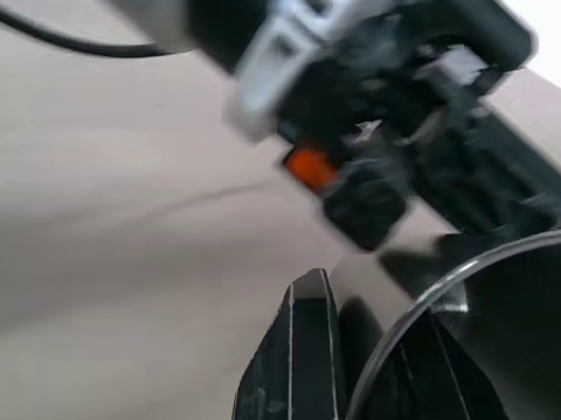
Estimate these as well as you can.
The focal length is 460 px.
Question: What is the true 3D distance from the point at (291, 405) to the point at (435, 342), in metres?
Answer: 0.024 m

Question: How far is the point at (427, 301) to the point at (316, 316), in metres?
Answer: 0.017 m

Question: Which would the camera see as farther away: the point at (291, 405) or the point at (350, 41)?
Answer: the point at (350, 41)

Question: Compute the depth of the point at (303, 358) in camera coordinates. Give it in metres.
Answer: 0.064 m

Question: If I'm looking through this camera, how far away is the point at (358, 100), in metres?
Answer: 0.119 m

